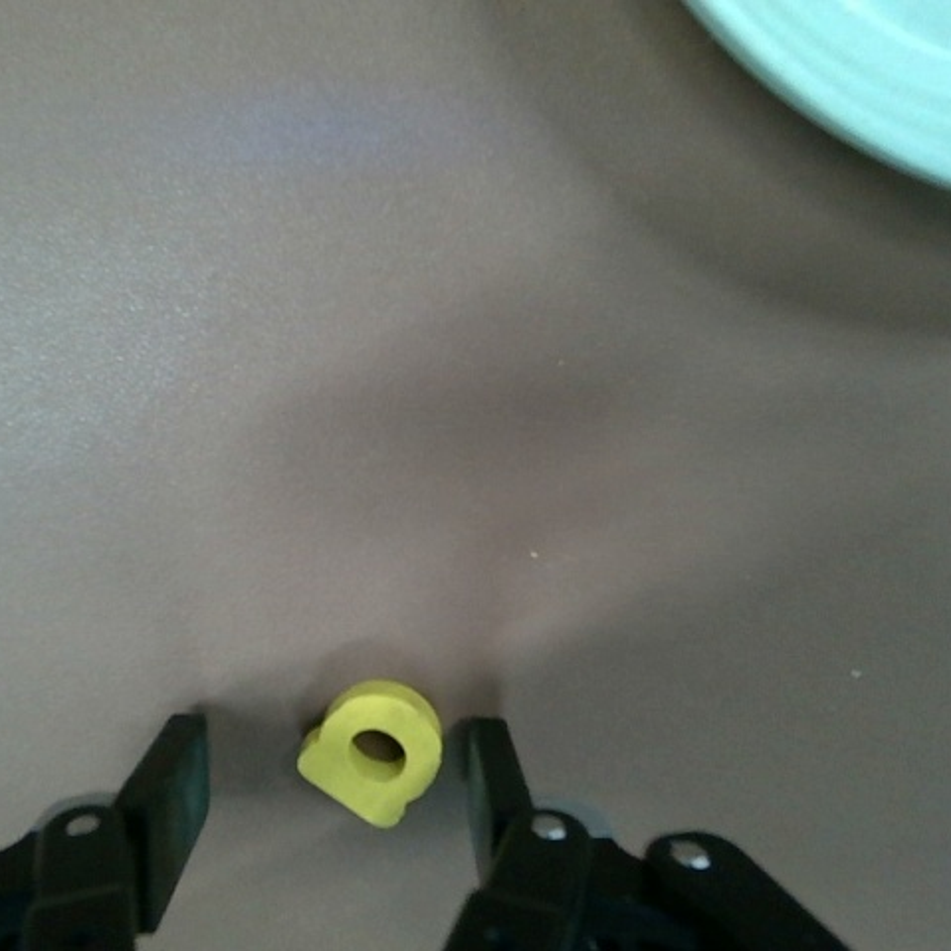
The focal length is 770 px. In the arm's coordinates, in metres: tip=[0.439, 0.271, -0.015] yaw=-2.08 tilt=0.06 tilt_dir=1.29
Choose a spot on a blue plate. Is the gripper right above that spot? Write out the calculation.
Blue plate: pixel (914, 80)
Spot straight below the gripper: (342, 757)
Gap right in the image ≈ 0.098 m
Gap up in the image ≈ 0.127 m
Image right, in the arm's axes = (cos(yaw), sin(yaw)) = (cos(-2.08), sin(-2.08)) = (-0.487, -0.873)
Image up, in the arm's axes = (-sin(yaw), cos(yaw)) = (0.873, -0.487)
Move = gap right × image right + gap up × image up = 0.098 × (-0.487, -0.873) + 0.127 × (0.873, -0.487) = (0.063, -0.147) m
Target = tip + move = (0.439, 0.271) + (0.063, -0.147) = (0.502, 0.124) m
Length of the move = √(0.063² + (-0.147)²) = 0.160 m
Lined up (within 0.02 m)? 0.160 ≥ 0.02, so no
